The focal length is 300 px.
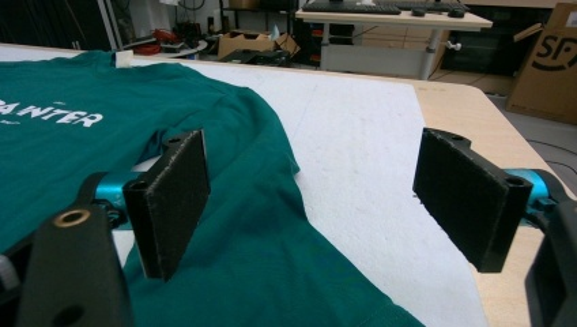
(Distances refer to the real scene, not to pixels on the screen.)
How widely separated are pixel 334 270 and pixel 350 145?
135 millimetres

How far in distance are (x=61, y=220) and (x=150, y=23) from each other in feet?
8.899

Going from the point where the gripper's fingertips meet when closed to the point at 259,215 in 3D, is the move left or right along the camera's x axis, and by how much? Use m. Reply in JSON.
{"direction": "left", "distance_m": 0.025}

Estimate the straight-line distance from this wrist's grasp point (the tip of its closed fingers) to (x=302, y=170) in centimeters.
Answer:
11.5

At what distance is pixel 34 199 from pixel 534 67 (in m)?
2.086

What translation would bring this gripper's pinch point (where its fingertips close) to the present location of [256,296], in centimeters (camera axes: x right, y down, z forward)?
(-2.4, 5.6, 2.7)

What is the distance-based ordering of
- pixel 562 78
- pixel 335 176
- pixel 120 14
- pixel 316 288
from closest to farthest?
pixel 316 288 < pixel 335 176 < pixel 562 78 < pixel 120 14

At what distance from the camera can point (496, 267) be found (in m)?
0.079

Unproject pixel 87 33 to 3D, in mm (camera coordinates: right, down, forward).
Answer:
(-1185, -767, 1735)

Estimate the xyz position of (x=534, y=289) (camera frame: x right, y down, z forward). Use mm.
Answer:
(56, 29, 67)

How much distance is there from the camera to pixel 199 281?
0.144 meters

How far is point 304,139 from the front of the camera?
0.877 ft

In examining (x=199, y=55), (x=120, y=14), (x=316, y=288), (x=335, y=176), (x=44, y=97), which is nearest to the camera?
(x=316, y=288)

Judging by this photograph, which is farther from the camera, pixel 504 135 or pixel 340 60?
pixel 340 60

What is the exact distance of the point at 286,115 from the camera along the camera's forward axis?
31.1cm

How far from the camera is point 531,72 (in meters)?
1.586

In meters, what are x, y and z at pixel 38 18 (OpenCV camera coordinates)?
(-1.262, -0.732, 1.489)

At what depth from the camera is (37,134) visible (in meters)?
0.261

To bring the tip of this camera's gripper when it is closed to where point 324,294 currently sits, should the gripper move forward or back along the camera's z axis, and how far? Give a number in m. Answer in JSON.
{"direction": "forward", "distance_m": 0.026}

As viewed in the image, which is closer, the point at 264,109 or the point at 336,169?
the point at 336,169

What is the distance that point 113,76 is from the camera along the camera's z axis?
1.247 ft

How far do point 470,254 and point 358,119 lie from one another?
0.759 feet

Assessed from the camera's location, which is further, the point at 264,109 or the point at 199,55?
the point at 199,55

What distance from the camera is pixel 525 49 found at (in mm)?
1711

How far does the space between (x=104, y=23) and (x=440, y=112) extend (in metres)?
2.119

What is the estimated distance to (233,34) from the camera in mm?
2488

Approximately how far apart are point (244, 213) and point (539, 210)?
127 mm
